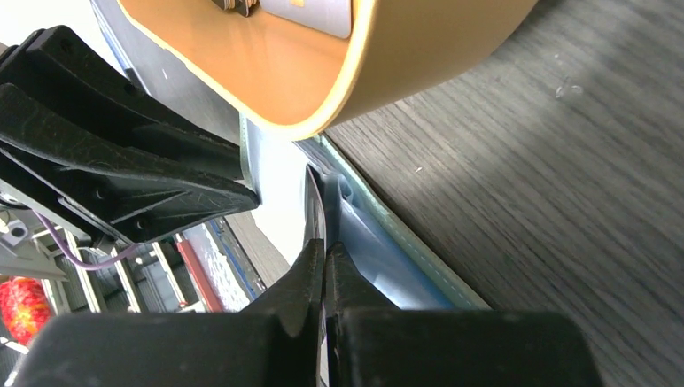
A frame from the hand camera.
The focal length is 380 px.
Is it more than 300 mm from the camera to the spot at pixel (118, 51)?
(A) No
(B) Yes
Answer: B
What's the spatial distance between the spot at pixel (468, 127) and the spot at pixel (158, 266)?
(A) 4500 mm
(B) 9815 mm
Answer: A
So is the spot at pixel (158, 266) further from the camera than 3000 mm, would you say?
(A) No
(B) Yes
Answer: B
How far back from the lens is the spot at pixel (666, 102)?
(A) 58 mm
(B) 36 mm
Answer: A
